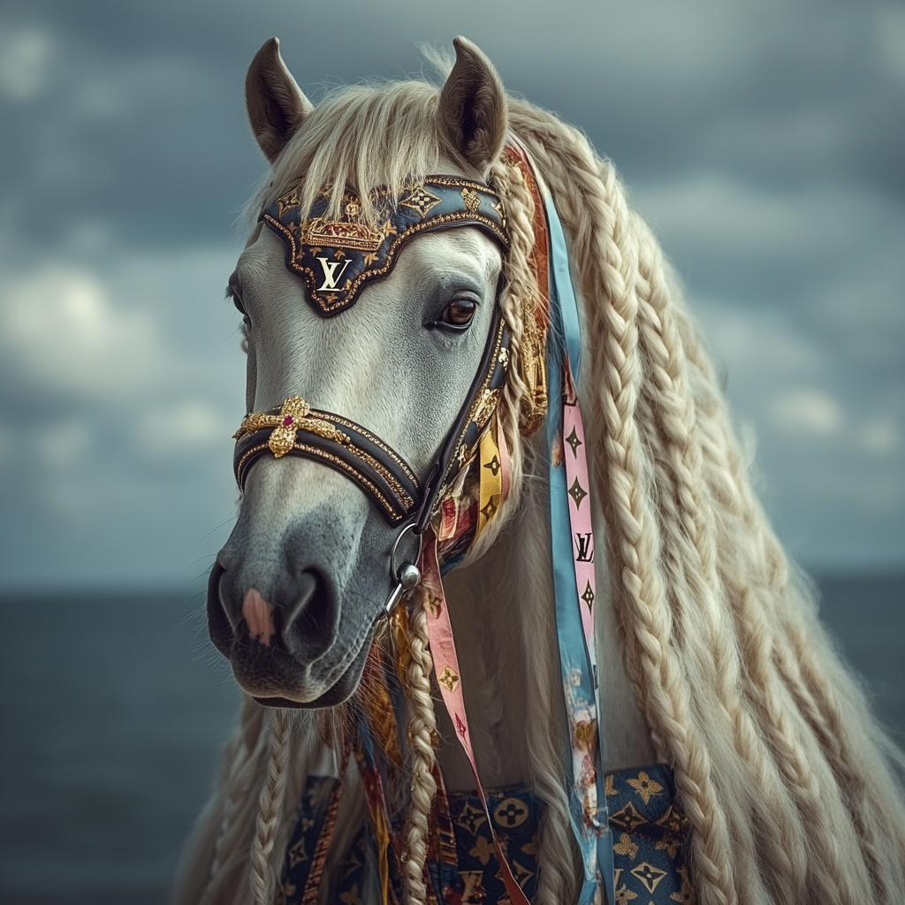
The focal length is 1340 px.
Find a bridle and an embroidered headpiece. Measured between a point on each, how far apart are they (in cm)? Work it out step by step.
Bridle: pixel (334, 299), depth ≈ 141.5 cm
Embroidered headpiece: pixel (373, 244), depth ≈ 143.6 cm
Difference across the image ≈ 7.2 cm
Depth difference = 143.6 − 141.5 = 2.1 cm
Distance = √(difference across the image² + depth difference²) = √(7.2² + 2.1²) = 7.5 cm
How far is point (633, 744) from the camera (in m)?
1.51
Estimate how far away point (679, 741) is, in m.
1.48
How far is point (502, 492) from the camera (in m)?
1.50
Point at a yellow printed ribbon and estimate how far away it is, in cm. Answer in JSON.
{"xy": [489, 478], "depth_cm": 148.9}
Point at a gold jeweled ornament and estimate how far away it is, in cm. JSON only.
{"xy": [289, 425], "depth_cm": 136.7}
